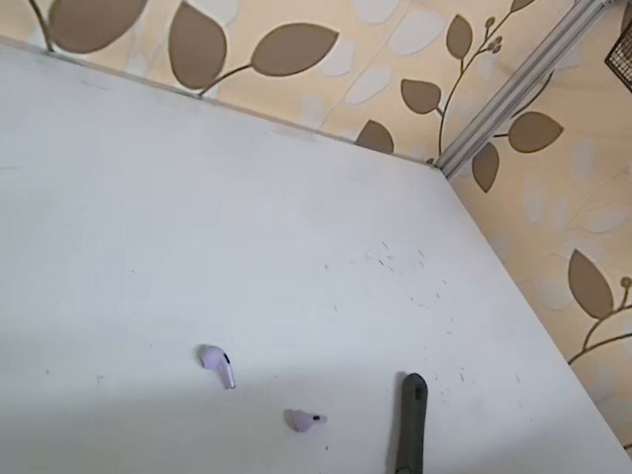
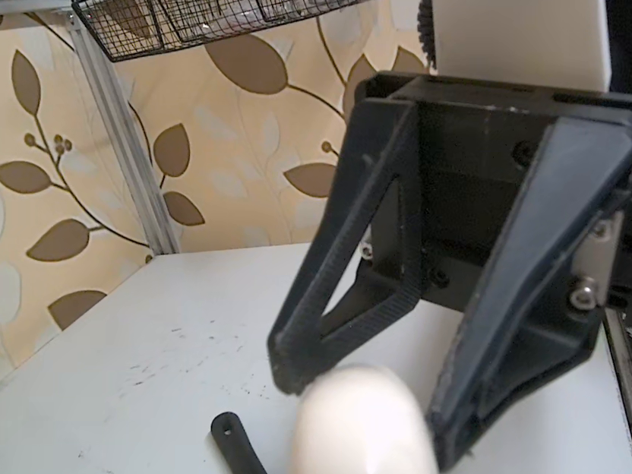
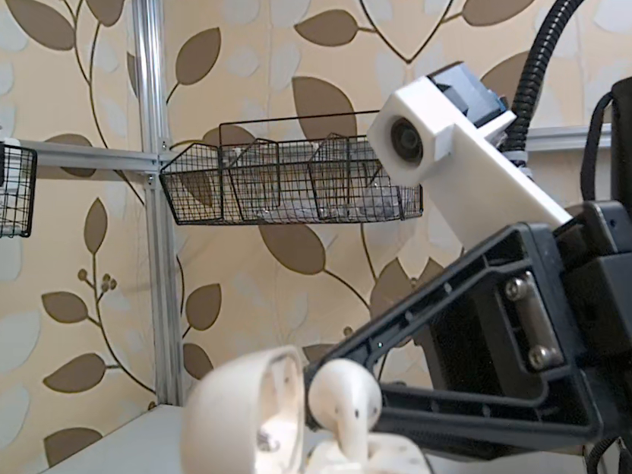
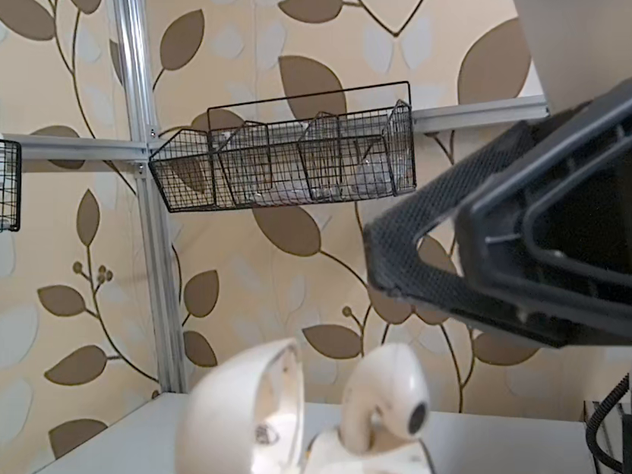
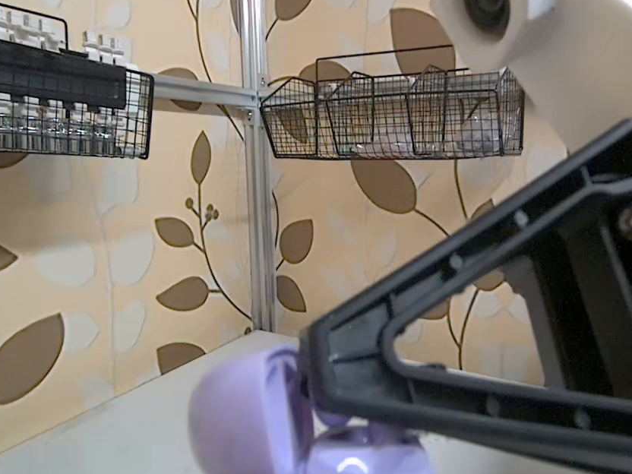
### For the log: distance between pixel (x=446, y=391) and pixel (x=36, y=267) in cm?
69.4

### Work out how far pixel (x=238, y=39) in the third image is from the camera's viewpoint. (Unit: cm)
90.2

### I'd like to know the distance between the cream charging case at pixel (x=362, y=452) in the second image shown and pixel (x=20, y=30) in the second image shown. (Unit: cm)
88.9

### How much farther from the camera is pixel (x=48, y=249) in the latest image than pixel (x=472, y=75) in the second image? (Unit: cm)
53.8

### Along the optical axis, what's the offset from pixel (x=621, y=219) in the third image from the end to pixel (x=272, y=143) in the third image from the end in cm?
69.3

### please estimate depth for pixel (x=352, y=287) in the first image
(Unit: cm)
54.3

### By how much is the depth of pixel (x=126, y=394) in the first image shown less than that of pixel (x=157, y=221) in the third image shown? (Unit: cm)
63.4

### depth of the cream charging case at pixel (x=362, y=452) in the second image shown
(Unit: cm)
6.5

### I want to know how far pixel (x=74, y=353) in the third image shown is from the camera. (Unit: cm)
82.4

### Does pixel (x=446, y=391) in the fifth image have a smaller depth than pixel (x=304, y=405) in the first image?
Yes

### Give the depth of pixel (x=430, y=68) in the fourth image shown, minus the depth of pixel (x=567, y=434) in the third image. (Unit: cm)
60.7

